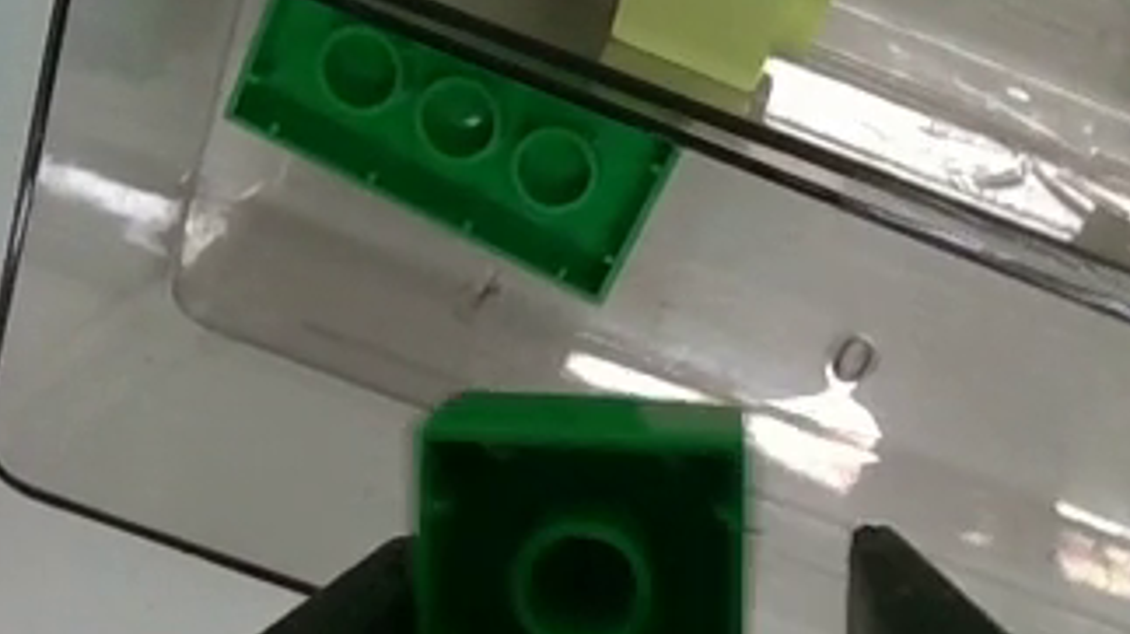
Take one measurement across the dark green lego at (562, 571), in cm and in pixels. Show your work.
True size ~ 2.9 cm
Opposite edges: (410, 568), (743, 575)
Apparent size = sqrt((743 - 410)**2 + (575 - 568)**2) = 333 px
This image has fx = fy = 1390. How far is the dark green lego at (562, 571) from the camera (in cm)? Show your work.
Distance = focal length * true size / apparent size = 1390 * 2.9 / 333 = 12.1 cm
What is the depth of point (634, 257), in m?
0.227
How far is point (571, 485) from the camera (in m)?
0.122
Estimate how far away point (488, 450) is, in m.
0.121
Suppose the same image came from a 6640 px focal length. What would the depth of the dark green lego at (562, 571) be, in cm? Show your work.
Distance = focal length * true size / apparent size = 6640 * 2.9 / 333 = 57.8 cm
